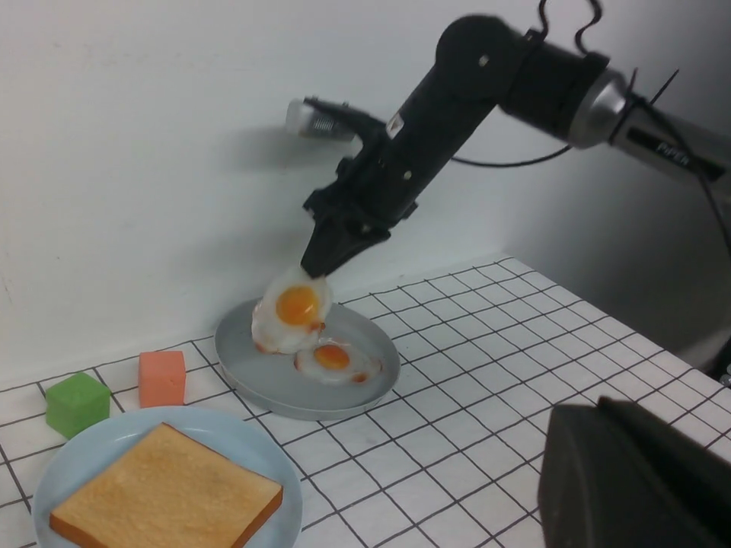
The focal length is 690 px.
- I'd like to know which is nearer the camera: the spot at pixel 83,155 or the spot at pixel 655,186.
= spot at pixel 83,155
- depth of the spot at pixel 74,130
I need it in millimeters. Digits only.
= 513
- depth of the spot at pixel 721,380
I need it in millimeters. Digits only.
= 895
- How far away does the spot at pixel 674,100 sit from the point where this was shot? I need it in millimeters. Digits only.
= 1122
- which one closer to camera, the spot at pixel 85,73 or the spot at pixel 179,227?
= spot at pixel 85,73
